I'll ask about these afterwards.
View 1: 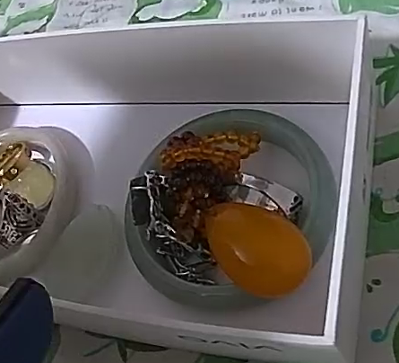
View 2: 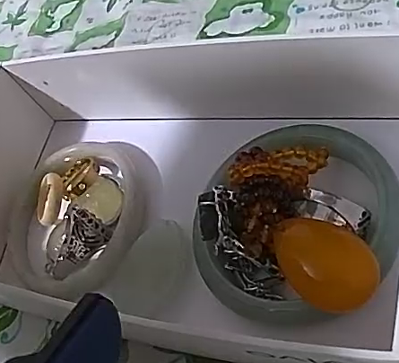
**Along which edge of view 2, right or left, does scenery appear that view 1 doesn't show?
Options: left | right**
left

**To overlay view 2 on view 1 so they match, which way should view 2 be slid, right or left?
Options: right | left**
left

